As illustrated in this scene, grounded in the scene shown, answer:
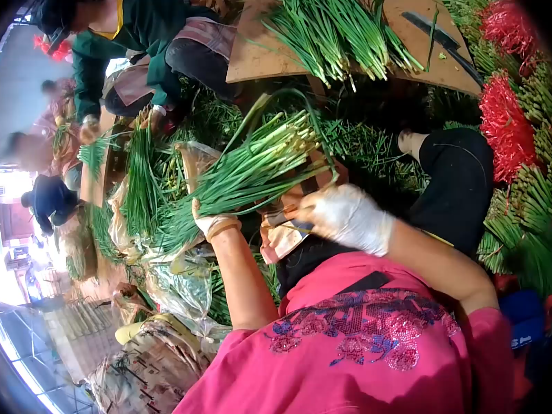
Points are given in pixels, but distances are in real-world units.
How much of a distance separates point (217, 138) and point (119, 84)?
1.834ft

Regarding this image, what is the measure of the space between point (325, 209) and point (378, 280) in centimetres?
13.2

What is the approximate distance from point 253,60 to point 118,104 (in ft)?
2.07

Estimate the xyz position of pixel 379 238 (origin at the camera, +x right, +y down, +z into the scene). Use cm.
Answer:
(14.9, 4.5, 27.6)

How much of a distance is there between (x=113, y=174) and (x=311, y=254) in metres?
1.74

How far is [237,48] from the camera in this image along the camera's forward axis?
18.52 inches

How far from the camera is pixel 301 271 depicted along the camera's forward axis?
38.9 centimetres

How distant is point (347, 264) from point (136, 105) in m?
0.97

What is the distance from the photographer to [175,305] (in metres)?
0.60

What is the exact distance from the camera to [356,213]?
28.8 cm

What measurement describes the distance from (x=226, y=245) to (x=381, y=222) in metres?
0.27

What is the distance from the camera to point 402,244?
27.8 cm

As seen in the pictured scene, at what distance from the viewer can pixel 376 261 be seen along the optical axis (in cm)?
31.4

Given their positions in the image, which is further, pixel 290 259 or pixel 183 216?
pixel 183 216

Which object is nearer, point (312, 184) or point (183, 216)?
point (312, 184)

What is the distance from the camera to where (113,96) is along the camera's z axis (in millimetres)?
606

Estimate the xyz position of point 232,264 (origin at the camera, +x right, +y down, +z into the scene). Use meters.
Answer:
(-0.080, 0.105, 0.372)

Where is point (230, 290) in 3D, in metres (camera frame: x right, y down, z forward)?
(-0.083, 0.153, 0.361)

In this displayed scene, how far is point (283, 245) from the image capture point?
1.358 ft

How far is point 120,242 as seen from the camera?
0.69 meters
